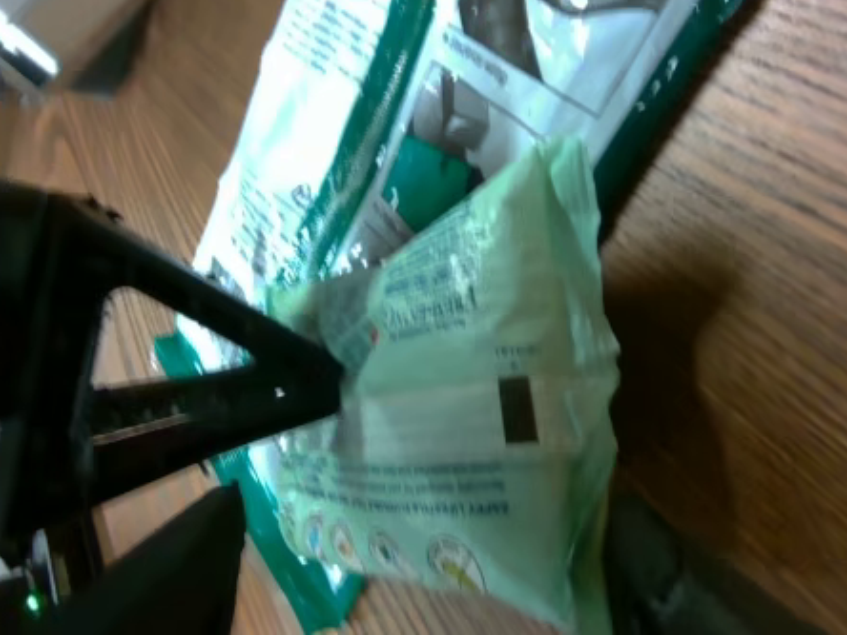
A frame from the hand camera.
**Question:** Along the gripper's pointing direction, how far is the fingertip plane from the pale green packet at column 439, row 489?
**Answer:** 1.7 centimetres

